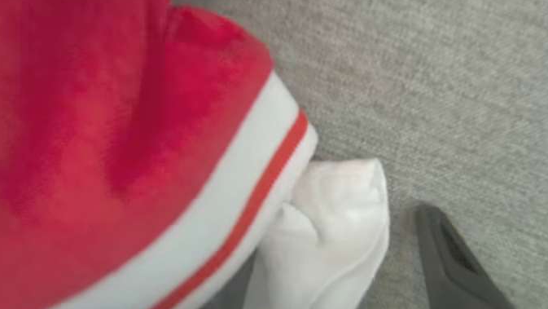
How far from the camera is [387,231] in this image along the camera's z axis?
0.09 meters

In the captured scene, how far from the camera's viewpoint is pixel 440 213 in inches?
3.46

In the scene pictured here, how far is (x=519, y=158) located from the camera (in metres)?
0.08

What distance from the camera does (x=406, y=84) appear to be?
8.7cm

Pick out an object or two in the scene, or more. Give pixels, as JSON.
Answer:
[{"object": "garment", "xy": [3, 89]}]

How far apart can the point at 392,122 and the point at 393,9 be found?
0.080 feet

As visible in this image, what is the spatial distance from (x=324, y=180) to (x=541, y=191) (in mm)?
49

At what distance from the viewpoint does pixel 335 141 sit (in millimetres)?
92

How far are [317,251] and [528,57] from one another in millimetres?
63

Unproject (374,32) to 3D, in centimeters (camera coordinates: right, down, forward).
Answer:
(2.2, -2.7, 8.7)

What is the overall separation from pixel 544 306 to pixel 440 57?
0.07 metres

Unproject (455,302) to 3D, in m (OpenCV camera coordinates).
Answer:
(0.035, 0.029, 0.073)

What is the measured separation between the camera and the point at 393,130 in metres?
0.09

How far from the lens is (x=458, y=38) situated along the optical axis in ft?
0.27

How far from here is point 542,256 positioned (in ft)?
0.28
